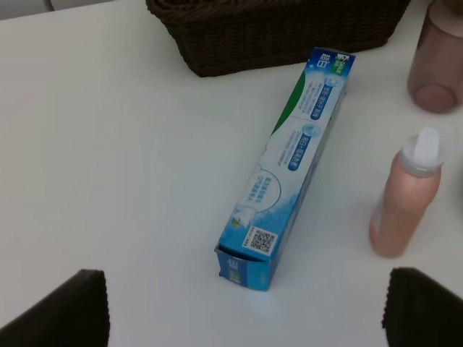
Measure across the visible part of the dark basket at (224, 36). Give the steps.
Physical size ≈ 23.9 cm
Opposite edges: (173, 38), (388, 38)
Size in pixels = 388 − 173 = 215 px
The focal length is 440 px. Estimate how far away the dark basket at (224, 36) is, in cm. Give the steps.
Depth = focal length × physical size / size in pixels = 440 × 23.9 / 215 = 48.9 cm
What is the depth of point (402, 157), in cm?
29.5
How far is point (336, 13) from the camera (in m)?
0.45
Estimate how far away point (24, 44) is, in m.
0.55
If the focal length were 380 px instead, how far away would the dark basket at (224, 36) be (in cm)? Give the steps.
Depth = focal length × physical size / size in pixels = 380 × 23.9 / 215 = 42.2 cm
